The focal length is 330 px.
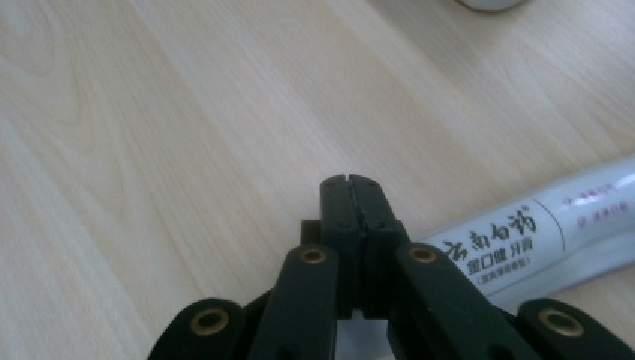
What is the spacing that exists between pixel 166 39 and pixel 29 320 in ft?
0.411

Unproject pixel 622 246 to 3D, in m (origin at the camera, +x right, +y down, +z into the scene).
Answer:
(0.113, 0.025, 0.119)

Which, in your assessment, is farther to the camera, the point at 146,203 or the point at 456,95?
the point at 456,95

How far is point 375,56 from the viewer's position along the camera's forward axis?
6.23 inches

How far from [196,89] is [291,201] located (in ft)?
0.222

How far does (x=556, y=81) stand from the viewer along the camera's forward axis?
16.0cm

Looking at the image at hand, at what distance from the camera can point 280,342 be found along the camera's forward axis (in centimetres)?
4.9

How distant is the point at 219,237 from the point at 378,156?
73 millimetres

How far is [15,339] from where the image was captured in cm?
10.9

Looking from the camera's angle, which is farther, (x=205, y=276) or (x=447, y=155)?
(x=447, y=155)

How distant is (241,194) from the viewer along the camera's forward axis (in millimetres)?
130

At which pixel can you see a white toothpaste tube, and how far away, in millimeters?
(539, 231), 114 millimeters

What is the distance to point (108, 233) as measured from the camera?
0.122 m

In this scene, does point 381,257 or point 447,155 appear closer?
point 381,257

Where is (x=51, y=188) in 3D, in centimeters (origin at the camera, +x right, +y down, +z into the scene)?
(-10.4, 0.3, 12.7)

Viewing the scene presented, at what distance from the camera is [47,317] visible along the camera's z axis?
4.38 inches

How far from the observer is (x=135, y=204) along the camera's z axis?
0.126m

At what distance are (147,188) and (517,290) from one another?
13.3cm
